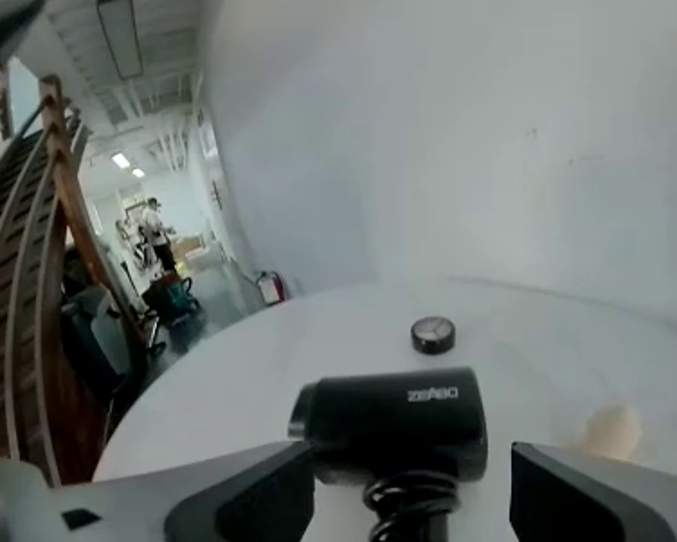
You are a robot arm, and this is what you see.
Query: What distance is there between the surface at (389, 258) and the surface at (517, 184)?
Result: 39.5 cm
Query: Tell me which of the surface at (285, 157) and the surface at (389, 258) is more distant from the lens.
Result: The surface at (285, 157)
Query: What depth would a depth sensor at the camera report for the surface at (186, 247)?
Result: 465.7 cm
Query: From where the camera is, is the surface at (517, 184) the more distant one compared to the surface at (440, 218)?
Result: Nope
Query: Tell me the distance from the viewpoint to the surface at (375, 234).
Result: 72.3 cm
